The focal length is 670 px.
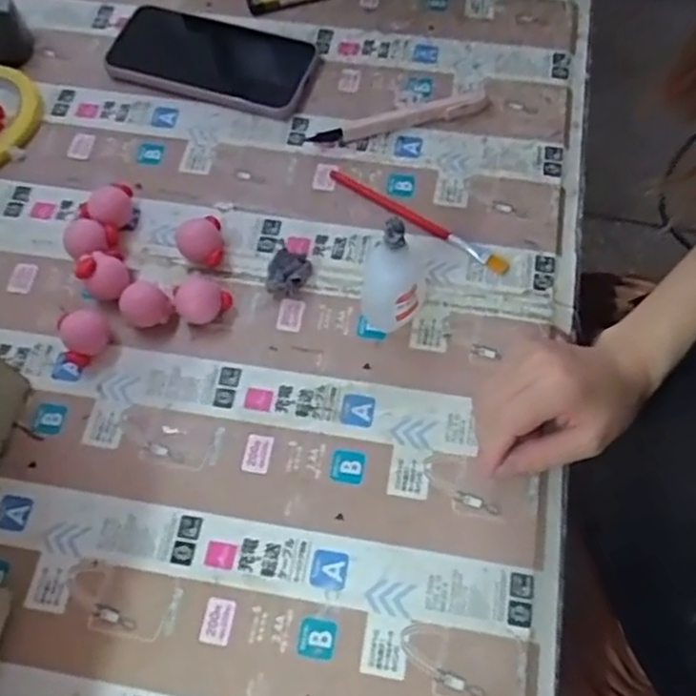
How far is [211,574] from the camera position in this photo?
1.249 ft

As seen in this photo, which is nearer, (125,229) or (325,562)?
(325,562)

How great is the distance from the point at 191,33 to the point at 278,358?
0.297m

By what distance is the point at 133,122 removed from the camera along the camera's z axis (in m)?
0.526

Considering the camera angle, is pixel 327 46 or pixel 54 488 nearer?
pixel 54 488

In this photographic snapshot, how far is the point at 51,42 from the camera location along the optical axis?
0.562 m

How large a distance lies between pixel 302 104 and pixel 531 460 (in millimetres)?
325

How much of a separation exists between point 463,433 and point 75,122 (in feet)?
1.253

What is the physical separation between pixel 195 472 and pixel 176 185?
0.219 metres

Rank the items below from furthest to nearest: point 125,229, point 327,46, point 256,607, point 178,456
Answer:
point 327,46, point 125,229, point 178,456, point 256,607

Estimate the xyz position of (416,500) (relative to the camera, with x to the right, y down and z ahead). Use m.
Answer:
(0.040, 0.089, 0.394)

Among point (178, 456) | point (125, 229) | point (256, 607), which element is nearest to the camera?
point (256, 607)

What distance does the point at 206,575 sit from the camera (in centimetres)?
38.1

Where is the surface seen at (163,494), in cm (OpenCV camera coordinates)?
(-11.0, 8.7, 40.1)

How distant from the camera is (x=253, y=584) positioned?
378 mm

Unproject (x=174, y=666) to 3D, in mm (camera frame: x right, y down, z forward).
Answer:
(-92, 170, 360)

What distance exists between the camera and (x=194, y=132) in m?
0.516

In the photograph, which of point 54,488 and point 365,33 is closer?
point 54,488

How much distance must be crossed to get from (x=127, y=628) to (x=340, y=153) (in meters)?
0.350

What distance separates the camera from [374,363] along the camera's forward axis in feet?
1.418

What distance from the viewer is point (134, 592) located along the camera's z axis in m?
0.378

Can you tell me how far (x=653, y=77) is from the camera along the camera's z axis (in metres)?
1.663

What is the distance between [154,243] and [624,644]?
419 millimetres
